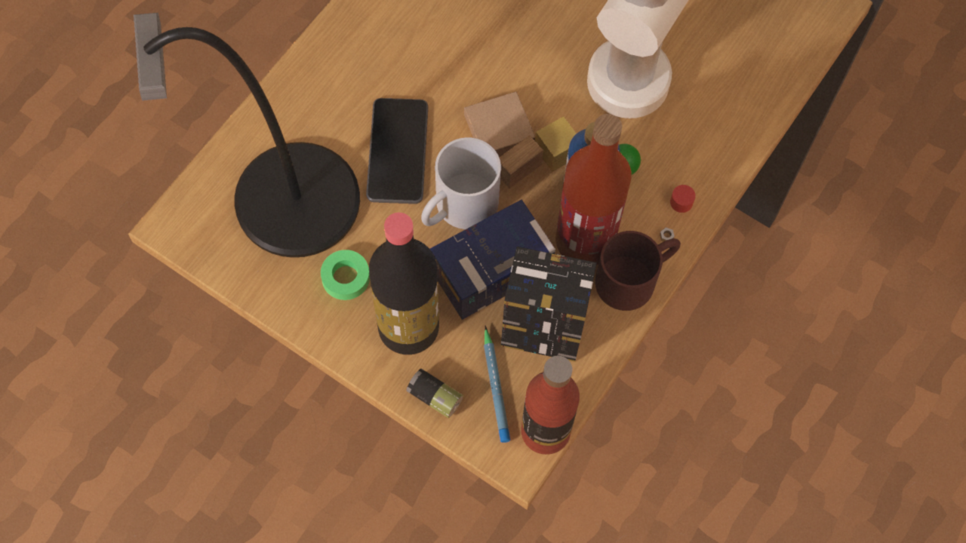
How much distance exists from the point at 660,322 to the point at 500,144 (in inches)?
32.52

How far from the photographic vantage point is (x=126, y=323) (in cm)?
252.1

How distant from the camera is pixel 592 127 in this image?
1676 mm

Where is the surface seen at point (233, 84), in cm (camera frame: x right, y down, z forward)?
(-48.3, -36.2, 271.3)

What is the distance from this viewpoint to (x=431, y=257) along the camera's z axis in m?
1.56

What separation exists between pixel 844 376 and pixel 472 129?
1.01m

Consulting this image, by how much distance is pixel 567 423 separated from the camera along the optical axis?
157.6 cm

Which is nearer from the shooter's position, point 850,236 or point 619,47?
point 619,47

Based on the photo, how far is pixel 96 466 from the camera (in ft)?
7.94

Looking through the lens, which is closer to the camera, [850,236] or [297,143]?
[297,143]

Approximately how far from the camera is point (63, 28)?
9.042 ft

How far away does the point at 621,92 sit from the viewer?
182.8cm

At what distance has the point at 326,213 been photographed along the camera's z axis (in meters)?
1.77

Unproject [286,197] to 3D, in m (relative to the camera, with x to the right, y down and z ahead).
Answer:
(-0.250, -0.094, 1.782)

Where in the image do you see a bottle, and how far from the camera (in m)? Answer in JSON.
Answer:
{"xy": [550, 407], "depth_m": 1.530}

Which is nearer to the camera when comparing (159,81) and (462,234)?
(159,81)

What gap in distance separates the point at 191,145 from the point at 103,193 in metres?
0.19

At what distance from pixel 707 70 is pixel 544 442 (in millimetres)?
581
